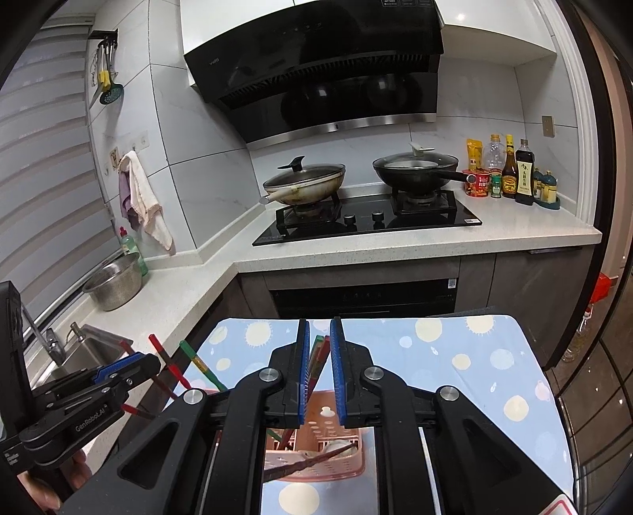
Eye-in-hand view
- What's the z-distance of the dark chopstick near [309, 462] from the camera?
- About 15.2cm
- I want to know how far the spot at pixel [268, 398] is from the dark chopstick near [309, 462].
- About 14.1cm
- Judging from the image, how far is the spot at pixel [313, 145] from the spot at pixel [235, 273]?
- About 71.8cm
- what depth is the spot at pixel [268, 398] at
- About 7.1cm
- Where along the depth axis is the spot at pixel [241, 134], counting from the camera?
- About 99.4cm
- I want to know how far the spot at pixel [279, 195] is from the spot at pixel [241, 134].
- About 48.6cm
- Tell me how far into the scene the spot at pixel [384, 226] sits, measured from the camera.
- About 72.7cm
